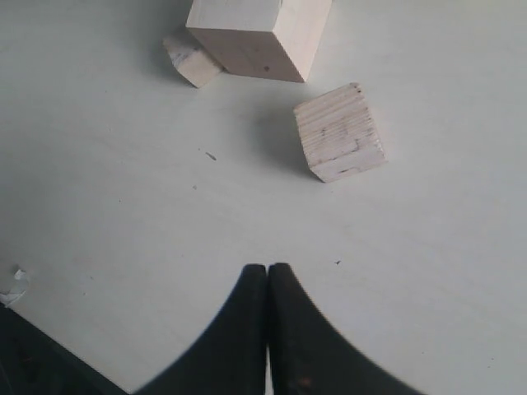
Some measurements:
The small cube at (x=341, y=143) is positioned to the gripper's right.
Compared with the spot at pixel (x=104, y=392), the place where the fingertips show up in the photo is higher.
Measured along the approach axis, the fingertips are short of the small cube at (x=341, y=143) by 6.7 inches.
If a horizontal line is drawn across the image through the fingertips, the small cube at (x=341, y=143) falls above it.
